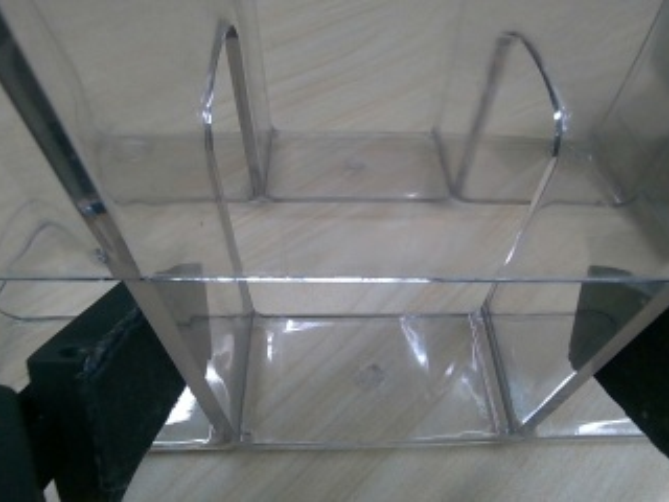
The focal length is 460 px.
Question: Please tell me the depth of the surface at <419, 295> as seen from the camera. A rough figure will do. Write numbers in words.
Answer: Sixteen centimetres.

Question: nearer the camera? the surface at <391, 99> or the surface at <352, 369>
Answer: The surface at <352, 369>.

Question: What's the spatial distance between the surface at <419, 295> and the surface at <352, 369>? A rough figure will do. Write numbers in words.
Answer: Four centimetres.

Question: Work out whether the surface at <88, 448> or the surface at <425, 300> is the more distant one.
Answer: The surface at <425, 300>.

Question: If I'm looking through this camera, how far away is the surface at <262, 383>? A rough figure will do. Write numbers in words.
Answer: Thirteen centimetres.

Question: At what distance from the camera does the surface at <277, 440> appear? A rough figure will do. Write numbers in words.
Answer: Twelve centimetres.

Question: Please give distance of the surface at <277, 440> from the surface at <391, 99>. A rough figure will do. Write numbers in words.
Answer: Nineteen centimetres.

